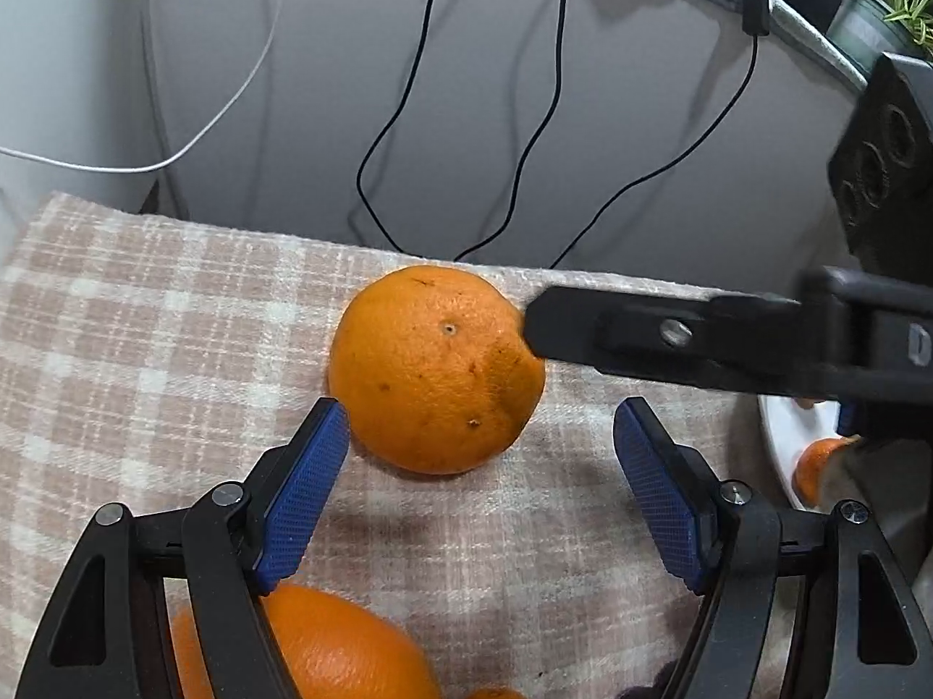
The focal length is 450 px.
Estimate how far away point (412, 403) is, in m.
0.122
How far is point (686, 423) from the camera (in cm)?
20.4
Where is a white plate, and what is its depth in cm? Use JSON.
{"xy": [793, 428], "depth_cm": 21.8}
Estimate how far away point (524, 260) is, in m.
0.512
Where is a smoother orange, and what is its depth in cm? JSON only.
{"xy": [436, 375], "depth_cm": 12.4}
